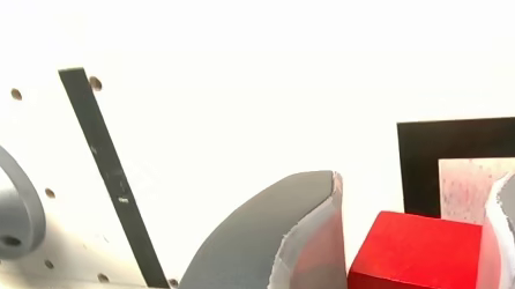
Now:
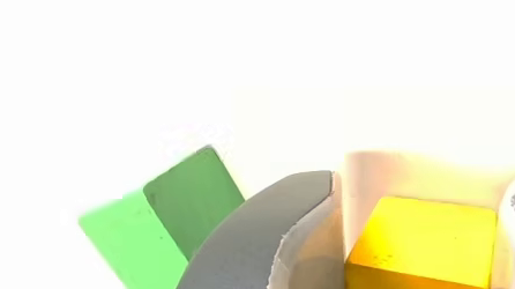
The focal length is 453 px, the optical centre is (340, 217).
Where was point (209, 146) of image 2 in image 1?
out of view
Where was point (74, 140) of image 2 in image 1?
out of view
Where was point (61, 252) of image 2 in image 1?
out of view
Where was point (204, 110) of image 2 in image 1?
out of view
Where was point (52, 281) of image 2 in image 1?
out of view
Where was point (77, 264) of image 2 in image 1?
out of view
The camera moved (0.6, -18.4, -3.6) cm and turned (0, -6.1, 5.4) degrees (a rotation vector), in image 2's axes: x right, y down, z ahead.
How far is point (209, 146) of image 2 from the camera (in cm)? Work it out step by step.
Same point in image 1: out of view, so can't triangulate
Depth by eye ~ 17.5 cm
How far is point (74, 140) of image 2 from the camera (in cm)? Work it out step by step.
Same point in image 1: out of view, so can't triangulate
Depth by eye ~ 20.2 cm
